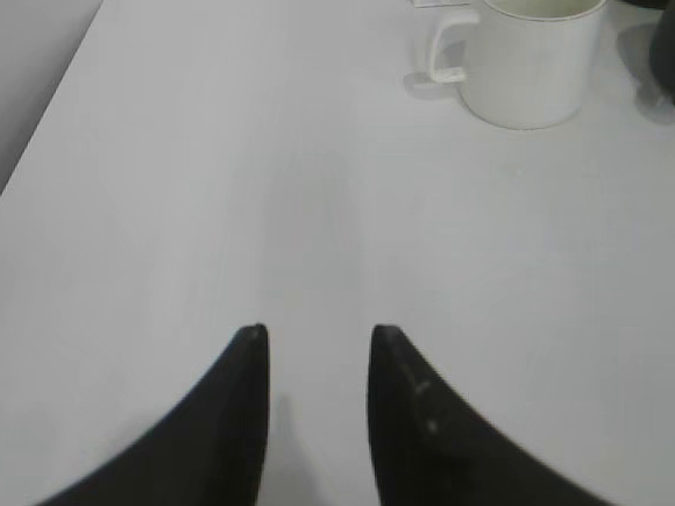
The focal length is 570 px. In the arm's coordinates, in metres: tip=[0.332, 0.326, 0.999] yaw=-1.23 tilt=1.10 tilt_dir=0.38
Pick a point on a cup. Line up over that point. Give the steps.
Cup: at (530, 42)
Going straight down, the gripper lands: below the picture
Error right in the picture ≈ 0.132 m
Error up in the picture ≈ 0.263 m
Picture right, in the arm's axes = (cos(yaw), sin(yaw)) = (cos(-1.23), sin(-1.23)) = (0.334, -0.942)
Picture up, in the arm's axes = (-sin(yaw), cos(yaw)) = (0.942, 0.334)
Move = error right · picture right + error up · picture up = 0.132 · (0.334, -0.942) + 0.263 · (0.942, 0.334) = (0.292, -0.037) m
New position = tip + move = (0.332, 0.326) + (0.292, -0.037) = (0.624, 0.289) m
Length of the move = √(0.292² + (-0.037)²) = 0.294 m
Already lined up (within 0.02 m)? 0.294 ≥ 0.02, so no
